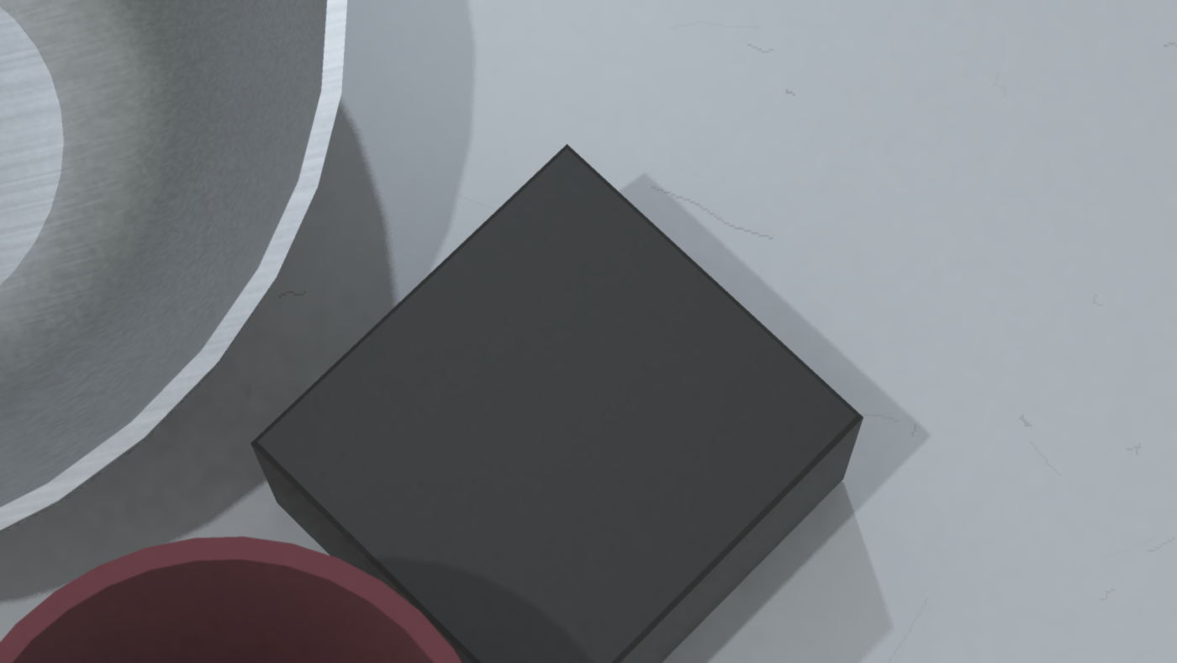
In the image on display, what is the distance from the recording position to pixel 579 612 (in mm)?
410

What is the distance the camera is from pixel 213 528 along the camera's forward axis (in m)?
0.453

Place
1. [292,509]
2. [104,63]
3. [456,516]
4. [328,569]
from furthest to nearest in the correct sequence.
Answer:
[104,63], [292,509], [456,516], [328,569]

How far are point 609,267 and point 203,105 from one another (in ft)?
0.258

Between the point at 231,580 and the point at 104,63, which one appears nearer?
the point at 231,580

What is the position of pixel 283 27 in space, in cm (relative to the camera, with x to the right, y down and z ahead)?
(-4.8, -4.8, 44.4)

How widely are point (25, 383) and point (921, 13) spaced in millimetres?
162

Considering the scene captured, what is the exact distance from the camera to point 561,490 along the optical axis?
41.6 centimetres

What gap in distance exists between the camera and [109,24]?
473 mm

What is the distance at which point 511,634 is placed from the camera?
1.342 ft

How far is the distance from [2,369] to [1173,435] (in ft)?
0.623

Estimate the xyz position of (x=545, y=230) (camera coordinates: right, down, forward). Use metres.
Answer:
(-0.007, -0.015, 0.428)

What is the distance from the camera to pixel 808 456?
417mm

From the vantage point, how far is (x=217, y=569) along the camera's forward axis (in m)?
0.363

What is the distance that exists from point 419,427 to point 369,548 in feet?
0.065

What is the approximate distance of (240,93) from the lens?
45.3 centimetres

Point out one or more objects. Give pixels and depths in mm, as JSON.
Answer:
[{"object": "box", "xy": [562, 437], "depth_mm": 418}]

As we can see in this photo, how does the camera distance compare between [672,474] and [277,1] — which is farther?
[277,1]
